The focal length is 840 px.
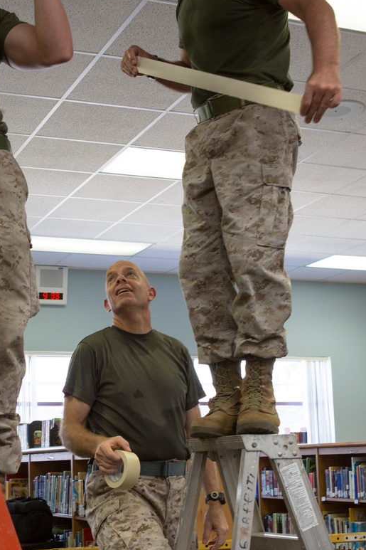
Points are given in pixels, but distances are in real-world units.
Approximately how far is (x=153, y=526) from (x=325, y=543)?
0.79 m

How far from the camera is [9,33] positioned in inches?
75.4

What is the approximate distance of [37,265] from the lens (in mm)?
9276

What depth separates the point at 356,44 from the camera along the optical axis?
474cm

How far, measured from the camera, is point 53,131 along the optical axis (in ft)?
18.9

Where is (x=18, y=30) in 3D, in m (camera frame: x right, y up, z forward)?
(-0.37, 0.55, 1.90)

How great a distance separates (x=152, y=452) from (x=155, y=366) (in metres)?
0.35

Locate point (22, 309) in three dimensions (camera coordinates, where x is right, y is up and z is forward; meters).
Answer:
(-0.34, -0.07, 1.76)

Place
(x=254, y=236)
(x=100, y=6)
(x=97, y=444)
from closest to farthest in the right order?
(x=254, y=236), (x=97, y=444), (x=100, y=6)

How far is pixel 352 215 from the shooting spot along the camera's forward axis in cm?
782

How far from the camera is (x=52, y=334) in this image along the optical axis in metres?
9.21

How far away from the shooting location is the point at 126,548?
2.39m

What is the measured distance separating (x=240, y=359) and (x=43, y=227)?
20.3 ft

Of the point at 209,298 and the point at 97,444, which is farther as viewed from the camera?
the point at 97,444

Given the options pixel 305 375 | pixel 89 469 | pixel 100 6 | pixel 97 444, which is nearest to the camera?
pixel 97 444

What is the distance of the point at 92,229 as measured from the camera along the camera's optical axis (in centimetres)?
809

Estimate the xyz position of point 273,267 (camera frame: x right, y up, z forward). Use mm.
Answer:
(200, 15, 1879)

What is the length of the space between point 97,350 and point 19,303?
1.26 metres

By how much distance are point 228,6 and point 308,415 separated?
862 centimetres

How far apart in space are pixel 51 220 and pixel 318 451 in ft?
10.4

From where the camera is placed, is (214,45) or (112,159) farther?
(112,159)

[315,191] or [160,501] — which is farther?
[315,191]

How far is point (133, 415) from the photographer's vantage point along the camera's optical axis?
2891 millimetres
